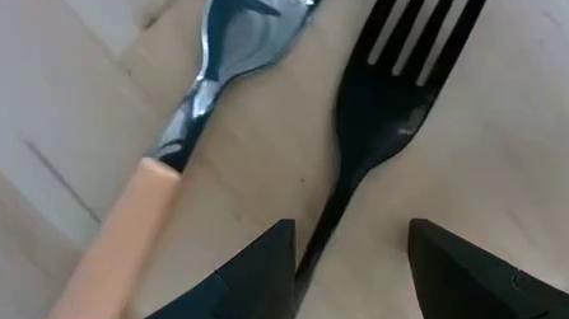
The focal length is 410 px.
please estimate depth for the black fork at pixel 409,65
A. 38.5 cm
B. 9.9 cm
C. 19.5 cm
B.
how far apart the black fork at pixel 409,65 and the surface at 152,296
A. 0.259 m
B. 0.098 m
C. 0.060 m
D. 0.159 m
B.
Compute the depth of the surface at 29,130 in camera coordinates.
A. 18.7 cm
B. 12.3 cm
B.
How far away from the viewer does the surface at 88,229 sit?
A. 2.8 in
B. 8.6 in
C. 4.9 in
C.
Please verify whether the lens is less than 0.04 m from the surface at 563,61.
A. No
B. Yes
A.
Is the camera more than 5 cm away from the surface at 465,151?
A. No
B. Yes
B.
